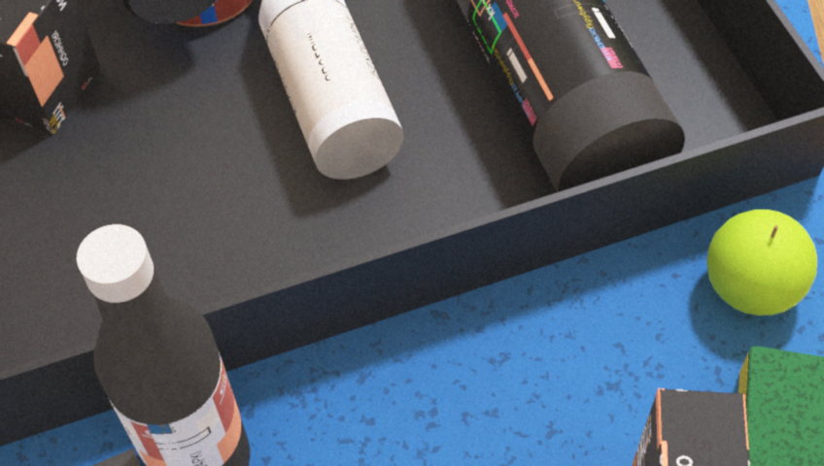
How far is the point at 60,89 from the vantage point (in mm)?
849

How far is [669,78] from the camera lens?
2.869ft

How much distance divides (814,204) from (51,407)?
50.4cm

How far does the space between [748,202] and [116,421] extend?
0.433 metres

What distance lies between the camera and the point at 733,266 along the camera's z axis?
2.416ft

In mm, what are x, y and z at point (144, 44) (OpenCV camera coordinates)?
(-197, -139, 903)

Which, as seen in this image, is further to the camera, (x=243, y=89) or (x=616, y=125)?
(x=243, y=89)

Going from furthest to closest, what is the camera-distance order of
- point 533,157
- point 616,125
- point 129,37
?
point 129,37
point 533,157
point 616,125

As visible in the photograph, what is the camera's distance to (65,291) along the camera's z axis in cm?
79.1

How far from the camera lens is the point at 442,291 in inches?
30.52

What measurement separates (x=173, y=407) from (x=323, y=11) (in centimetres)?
33.5

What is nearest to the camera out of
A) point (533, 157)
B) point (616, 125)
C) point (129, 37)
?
point (616, 125)

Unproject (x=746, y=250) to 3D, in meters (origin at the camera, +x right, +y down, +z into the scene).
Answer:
(0.200, 0.011, 0.733)

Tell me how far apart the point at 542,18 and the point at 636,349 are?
0.220 meters

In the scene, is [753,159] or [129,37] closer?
[753,159]

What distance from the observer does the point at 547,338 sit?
2.520 feet

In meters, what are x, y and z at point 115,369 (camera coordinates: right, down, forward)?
(-0.142, 0.065, 0.588)

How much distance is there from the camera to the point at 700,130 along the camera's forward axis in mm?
849

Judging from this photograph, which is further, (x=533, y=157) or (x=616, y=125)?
(x=533, y=157)

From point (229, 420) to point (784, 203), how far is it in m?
0.398

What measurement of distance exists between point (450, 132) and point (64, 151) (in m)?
0.268

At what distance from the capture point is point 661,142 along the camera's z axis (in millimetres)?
774

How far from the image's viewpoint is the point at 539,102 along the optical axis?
2.557ft
